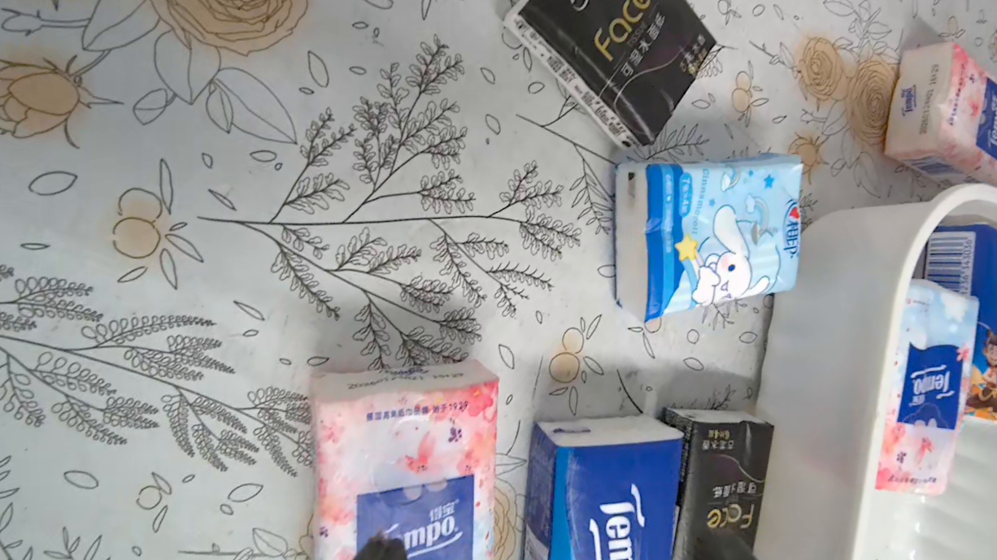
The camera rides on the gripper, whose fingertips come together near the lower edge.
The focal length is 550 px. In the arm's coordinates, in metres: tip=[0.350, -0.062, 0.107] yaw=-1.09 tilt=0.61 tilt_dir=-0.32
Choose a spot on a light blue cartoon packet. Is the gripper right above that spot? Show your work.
Light blue cartoon packet: at (707, 234)
Where the gripper would land: (434, 425)
Gap right in the picture ≈ 0.100 m
Gap up in the picture ≈ 0.048 m
Picture right, in the arm's axes = (cos(yaw), sin(yaw)) = (cos(-1.09), sin(-1.09)) = (0.462, -0.887)
Picture up, in the arm's axes = (-sin(yaw), cos(yaw)) = (0.887, 0.462)
Move = gap right · picture right + gap up · picture up = 0.100 · (0.462, -0.887) + 0.048 · (0.887, 0.462) = (0.089, -0.067) m
Target = tip + move = (0.350, -0.062) + (0.089, -0.067) = (0.439, -0.129) m
Distance to move = √(0.089² + (-0.067)²) = 0.111 m
Lined up (within 0.02 m)? 0.111 ≥ 0.02, so no
